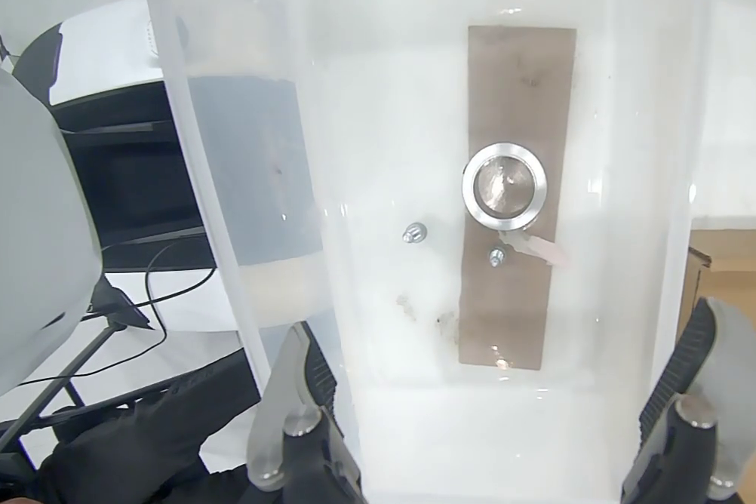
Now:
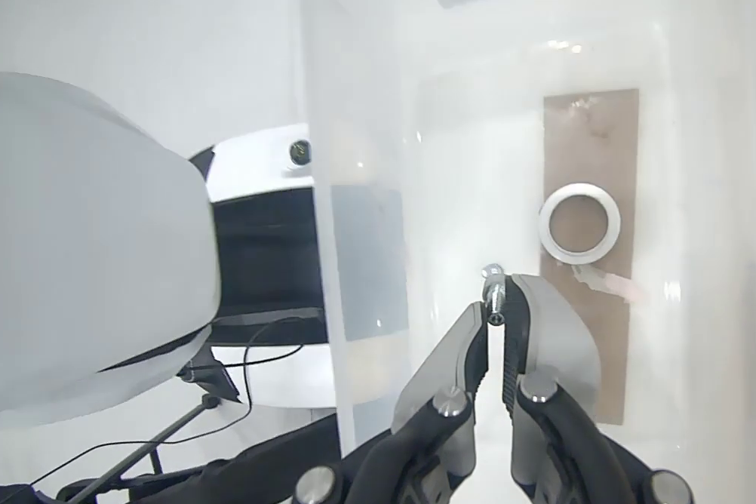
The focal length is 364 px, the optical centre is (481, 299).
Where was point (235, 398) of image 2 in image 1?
[146, 326]
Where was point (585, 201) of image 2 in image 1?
[513, 163]
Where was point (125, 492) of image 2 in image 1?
[49, 430]
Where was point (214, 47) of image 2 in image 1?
out of view
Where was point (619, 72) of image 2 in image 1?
[558, 3]
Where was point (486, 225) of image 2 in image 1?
[405, 180]
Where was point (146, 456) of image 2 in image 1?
[61, 390]
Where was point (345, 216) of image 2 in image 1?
[234, 199]
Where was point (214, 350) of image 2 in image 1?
[110, 277]
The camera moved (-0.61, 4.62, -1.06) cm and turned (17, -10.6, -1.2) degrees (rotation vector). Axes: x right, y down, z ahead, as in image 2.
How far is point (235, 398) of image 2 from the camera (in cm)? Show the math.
Match in image 1: (146, 326)
Lens distortion: too large to triangulate
Estimated depth ~ 80.1 cm
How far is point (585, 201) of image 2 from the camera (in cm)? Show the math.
Match in image 1: (513, 163)
Lens distortion: small
Without the rotation = (513, 163) rotated by (-17, 10.6, 1.2) degrees = (581, 276)
Parallax in y = 276 - 201 = 75 px
Pixels from centre = 276 - 299 = -23 px
Depth = (focal length * move down - pixels from centre * move ahead) / parallax = (364 * 4.62 - (-23) * (-1.06)) / 75 = (1681.68 - 24.38) / 75 = 1657.3 / 75 = 22.1 cm
